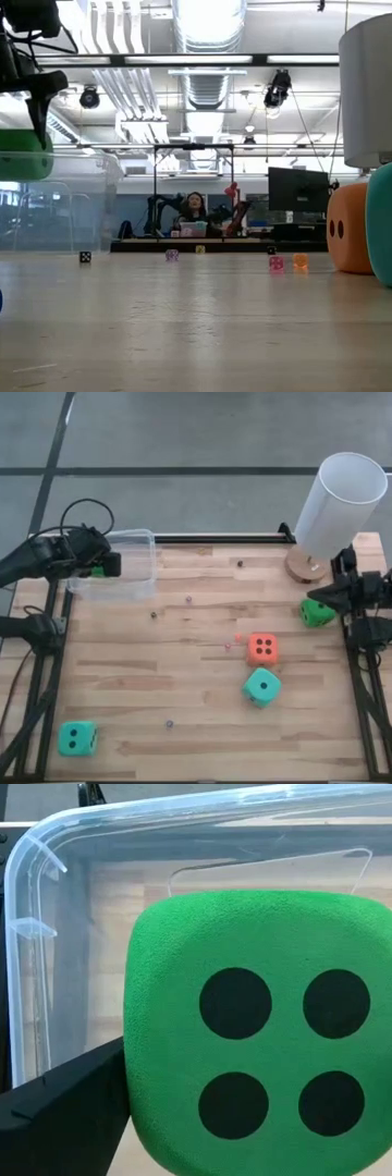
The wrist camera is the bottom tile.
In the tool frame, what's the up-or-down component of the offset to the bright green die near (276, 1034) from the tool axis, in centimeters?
You need 1.4 cm up.

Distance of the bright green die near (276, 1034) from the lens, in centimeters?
8.6 cm or so.

